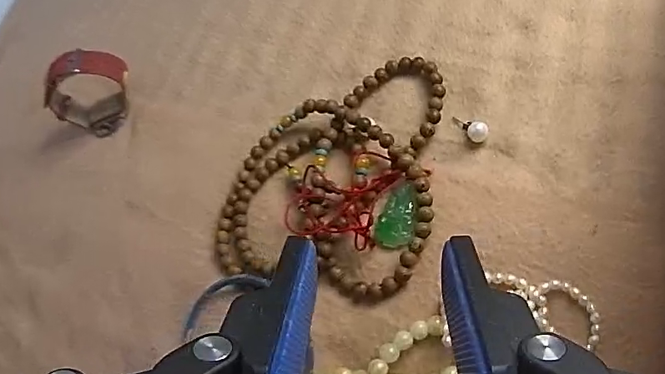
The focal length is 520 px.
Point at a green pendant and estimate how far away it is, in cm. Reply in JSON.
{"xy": [391, 233], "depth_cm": 21.0}
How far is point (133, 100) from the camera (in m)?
0.303
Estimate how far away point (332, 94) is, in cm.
25.4
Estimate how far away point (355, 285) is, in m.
0.204
